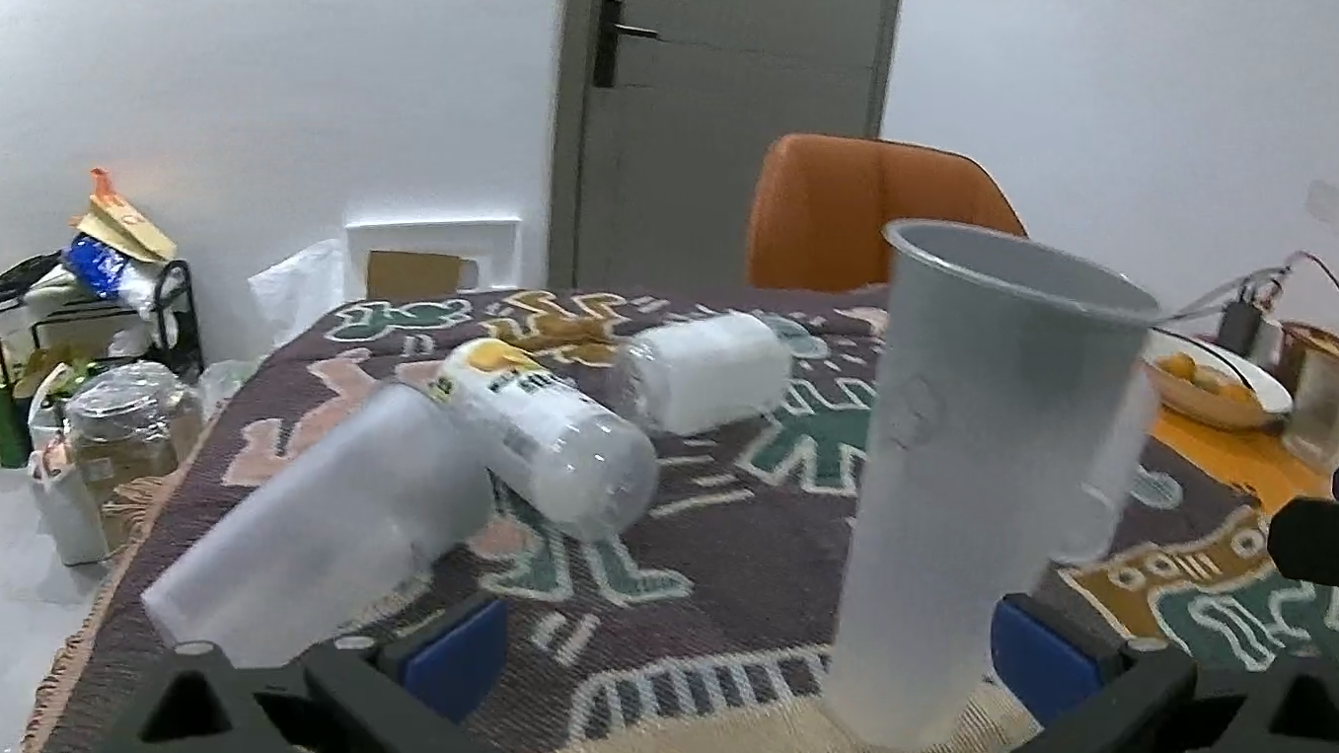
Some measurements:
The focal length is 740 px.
**Is the gripper opening of 0.09 m wide enough to fit around the white-wrapped bottle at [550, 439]?**
yes

**Imagine someone sliding the patterned woven cloth at [664, 653] over to the frosted cup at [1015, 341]. Right or left, in the image?**
right

**Which direction in the image, down or up, should the patterned woven cloth at [664, 653] be moved toward the frosted cup?**
up

**Is the frosted cup found to the left or right of the white-wrapped bottle in this wrist-cam image?**
right

**Image-space vertical direction needed to move the patterned woven cloth at [664, 653] onto the white-wrapped bottle: up or down?**
up

**i need to know: does the frosted cup go farther from the camera or closer to the camera when it's moved to the white-wrapped bottle?**
farther

**When the patterned woven cloth at [664, 653] is the comparison point, does the frosted cup sit farther from the camera or closer to it?**
closer

